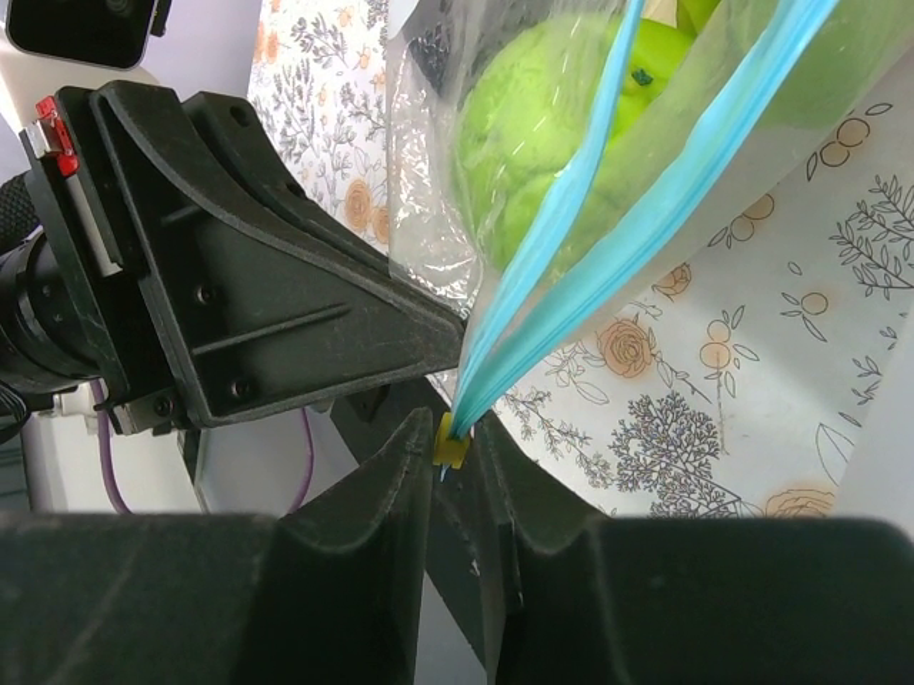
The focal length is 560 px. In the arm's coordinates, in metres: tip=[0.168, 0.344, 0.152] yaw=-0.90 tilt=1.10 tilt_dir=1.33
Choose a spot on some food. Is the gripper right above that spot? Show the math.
Food: pixel (543, 143)
Spot straight below the gripper: (703, 376)
Gap right in the image ≈ 0.026 m, ignoring height (the point only appears left of the landing spot because of the viewpoint)
Gap up in the image ≈ 0.068 m
Image right, in the arm's axes = (cos(yaw), sin(yaw)) = (cos(-0.90), sin(-0.90)) = (0.622, -0.783)
Image up, in the arm's axes = (-sin(yaw), cos(yaw)) = (0.783, 0.622)
Move = gap right × image right + gap up × image up = 0.026 × (0.622, -0.783) + 0.068 × (0.783, 0.622) = (0.069, 0.022) m
New position = tip + move = (0.168, 0.344) + (0.069, 0.022) = (0.237, 0.366) m
Distance to move = √(0.069² + 0.022²) = 0.072 m
Lined up (within 0.02 m)? 0.072 ≥ 0.02, so no
